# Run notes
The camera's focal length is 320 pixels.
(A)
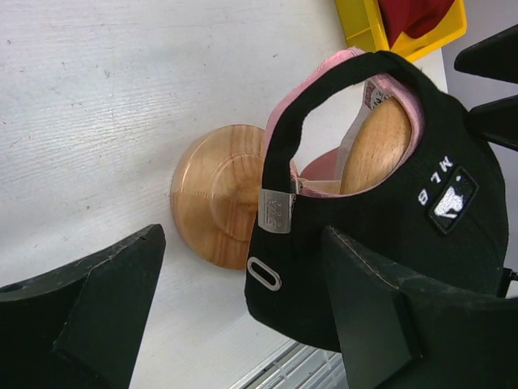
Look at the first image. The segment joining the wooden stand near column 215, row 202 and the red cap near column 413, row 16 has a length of 38.6 centimetres.
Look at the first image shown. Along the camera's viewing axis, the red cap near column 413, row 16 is 43.5 centimetres out.
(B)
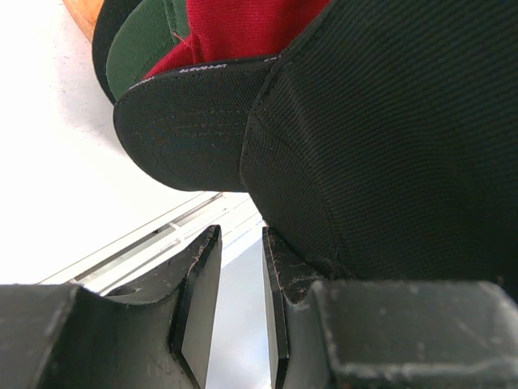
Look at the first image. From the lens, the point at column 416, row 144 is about 15.1 centimetres away.
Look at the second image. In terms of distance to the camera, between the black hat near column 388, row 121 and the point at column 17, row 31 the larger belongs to the point at column 17, row 31.
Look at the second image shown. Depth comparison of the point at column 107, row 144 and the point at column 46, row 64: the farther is the point at column 107, row 144.
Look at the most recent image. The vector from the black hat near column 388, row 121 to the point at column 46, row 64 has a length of 19.8 centimetres.
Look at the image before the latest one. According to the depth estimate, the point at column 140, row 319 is 12.0 centimetres from the camera.
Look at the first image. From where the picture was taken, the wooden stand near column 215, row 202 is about 31.1 centimetres away.
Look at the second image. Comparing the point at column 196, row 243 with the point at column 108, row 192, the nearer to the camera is the point at column 196, row 243.
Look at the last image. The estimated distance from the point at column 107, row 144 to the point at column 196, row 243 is 14.7 centimetres.
